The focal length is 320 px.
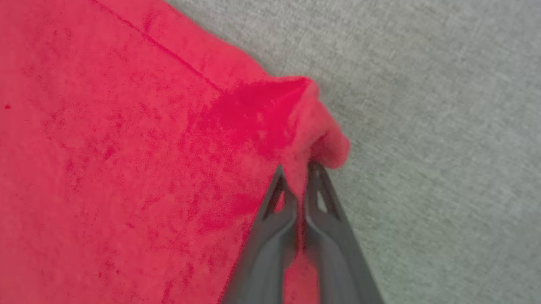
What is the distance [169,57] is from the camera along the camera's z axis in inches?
4.55

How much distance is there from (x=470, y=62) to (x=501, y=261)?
0.259 ft

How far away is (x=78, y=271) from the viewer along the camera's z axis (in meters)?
0.13

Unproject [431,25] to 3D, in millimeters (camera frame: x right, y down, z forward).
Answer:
(58, -45, 110)

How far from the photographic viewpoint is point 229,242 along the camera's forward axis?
0.398 feet

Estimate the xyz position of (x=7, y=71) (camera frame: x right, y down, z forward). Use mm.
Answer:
(-95, -29, 120)

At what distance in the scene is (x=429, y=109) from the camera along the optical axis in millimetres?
113

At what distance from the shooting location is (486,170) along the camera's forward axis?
11.5 cm

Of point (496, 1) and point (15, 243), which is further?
point (15, 243)

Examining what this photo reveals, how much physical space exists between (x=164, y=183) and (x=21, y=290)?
75mm

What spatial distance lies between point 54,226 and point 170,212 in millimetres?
45

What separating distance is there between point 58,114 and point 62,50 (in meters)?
0.02

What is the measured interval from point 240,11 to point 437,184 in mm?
96

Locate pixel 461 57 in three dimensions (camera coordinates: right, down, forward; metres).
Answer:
(0.069, -0.035, 0.111)

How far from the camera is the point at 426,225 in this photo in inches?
4.66

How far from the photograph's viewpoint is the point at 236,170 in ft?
0.39

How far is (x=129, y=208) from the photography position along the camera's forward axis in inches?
4.88

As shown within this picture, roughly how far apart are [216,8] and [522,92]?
0.12 meters

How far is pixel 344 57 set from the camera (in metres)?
0.11
